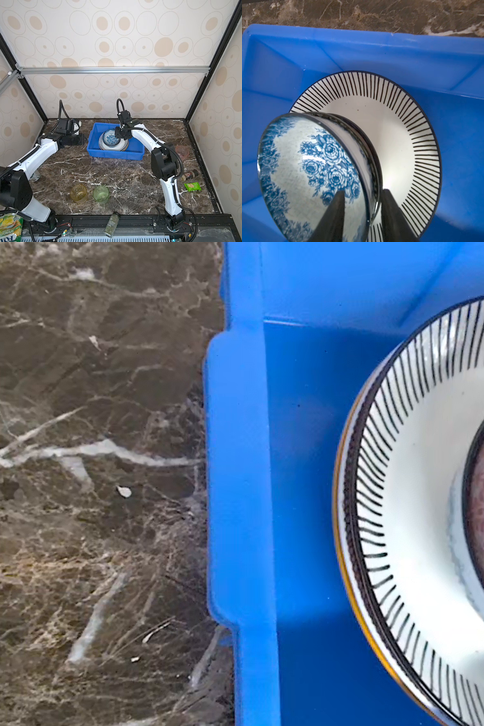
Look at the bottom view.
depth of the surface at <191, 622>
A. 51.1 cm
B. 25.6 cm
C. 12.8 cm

B

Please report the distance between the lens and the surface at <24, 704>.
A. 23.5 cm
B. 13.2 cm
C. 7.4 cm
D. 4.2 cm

A

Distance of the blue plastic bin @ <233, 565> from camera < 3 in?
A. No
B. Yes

A

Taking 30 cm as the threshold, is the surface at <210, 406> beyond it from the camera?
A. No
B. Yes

A

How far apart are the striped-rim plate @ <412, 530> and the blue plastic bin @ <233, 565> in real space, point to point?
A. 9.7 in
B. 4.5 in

B

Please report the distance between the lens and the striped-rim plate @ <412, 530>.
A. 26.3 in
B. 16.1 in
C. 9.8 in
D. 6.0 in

C

